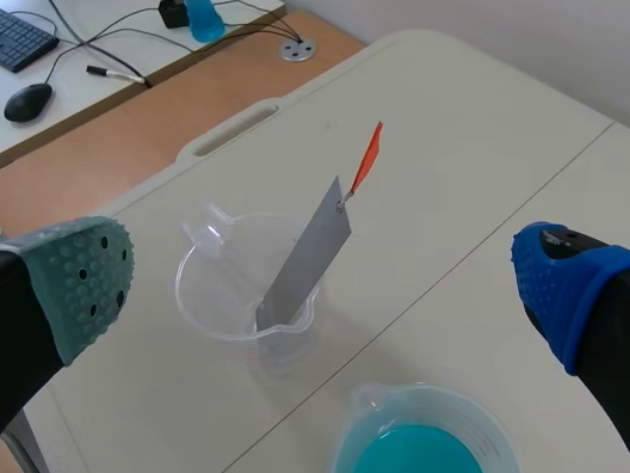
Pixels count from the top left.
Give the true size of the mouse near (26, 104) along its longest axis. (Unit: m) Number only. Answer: 0.093
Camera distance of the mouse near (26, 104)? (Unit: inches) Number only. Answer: 33.0
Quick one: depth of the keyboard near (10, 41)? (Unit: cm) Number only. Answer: 97.0
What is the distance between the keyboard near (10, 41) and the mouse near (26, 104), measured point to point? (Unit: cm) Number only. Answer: 25.2
